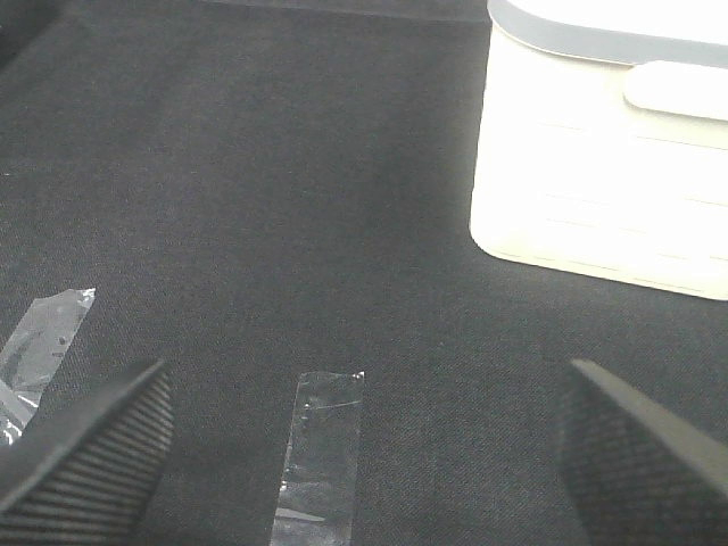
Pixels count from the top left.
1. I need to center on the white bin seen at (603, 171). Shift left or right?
Right.
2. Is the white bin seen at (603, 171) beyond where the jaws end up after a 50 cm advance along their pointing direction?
No.
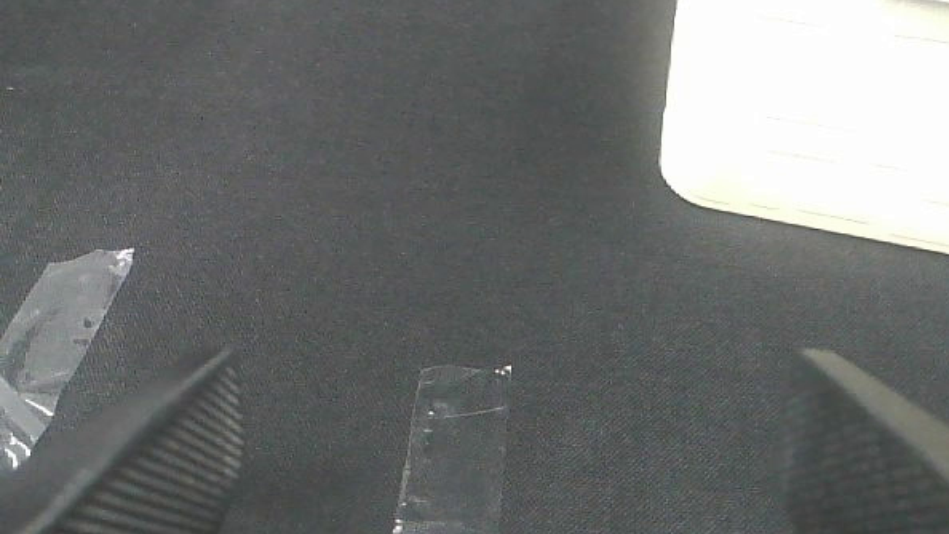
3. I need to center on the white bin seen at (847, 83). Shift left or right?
Right.
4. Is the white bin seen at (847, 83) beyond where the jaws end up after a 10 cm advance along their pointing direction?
Yes.
